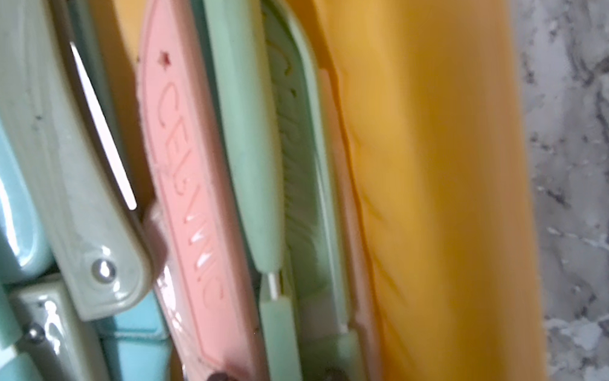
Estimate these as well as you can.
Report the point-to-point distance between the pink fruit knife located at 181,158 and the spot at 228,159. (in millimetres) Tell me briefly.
Somewhere around 10 mm.

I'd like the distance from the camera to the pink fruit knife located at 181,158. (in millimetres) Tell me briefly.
Looks like 84 mm.

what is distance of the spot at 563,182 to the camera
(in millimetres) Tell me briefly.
Depth: 121 mm.

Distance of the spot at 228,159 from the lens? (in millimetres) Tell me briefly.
Approximately 84 mm.

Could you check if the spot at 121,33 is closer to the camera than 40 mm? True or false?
false

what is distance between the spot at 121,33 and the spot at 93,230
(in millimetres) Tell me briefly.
They're about 47 mm apart.

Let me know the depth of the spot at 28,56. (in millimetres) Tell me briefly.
84 mm or so.

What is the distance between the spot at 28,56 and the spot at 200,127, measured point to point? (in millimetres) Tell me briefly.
Looks like 43 mm.

